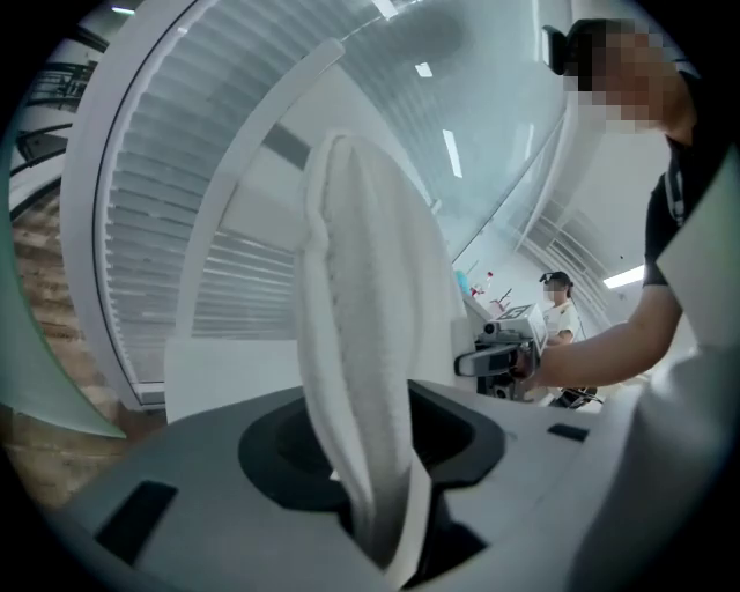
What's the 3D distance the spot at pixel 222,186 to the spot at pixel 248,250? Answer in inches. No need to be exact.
They're about 4 in apart.
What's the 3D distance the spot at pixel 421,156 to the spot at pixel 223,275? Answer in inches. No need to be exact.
They're about 16 in apart.
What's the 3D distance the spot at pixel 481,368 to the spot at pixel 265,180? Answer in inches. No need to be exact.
They're about 13 in apart.
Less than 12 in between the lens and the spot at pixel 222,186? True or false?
true
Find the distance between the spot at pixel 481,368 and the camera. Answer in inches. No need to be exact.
It's roughly 8 in from the lens.
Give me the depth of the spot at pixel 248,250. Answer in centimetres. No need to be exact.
Looks like 21 cm.
